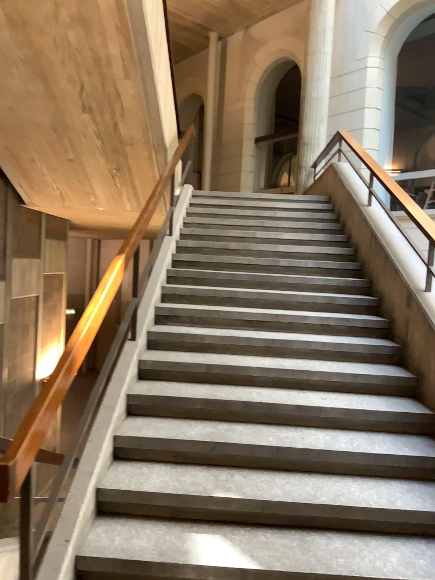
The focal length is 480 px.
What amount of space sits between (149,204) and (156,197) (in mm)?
89

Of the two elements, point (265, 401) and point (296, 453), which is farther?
point (265, 401)

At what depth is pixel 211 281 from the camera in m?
4.59

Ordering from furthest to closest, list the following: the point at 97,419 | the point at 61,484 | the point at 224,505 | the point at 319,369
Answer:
1. the point at 319,369
2. the point at 97,419
3. the point at 224,505
4. the point at 61,484

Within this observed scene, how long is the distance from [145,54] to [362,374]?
3309mm

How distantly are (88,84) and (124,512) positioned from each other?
3.97 metres

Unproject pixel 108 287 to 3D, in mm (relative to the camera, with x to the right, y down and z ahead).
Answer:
(-576, 22, 2580)

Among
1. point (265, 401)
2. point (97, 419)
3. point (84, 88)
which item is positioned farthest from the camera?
point (84, 88)

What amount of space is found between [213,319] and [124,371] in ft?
4.27

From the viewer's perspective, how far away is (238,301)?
14.1 feet

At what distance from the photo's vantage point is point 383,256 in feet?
14.1

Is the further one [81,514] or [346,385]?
[346,385]

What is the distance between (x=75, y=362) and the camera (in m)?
2.05

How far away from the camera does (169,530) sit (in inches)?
92.4

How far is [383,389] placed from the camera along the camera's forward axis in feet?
11.0

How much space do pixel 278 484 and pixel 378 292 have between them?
7.59 feet

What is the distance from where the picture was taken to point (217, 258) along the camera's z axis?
16.4 ft

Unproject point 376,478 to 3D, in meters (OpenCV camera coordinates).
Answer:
(0.89, 1.09, 2.71)

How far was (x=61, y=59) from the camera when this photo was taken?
4520 millimetres

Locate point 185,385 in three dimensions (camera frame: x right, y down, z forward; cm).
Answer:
(-21, 70, 334)

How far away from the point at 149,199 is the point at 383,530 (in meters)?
2.81

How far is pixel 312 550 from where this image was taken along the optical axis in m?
2.26
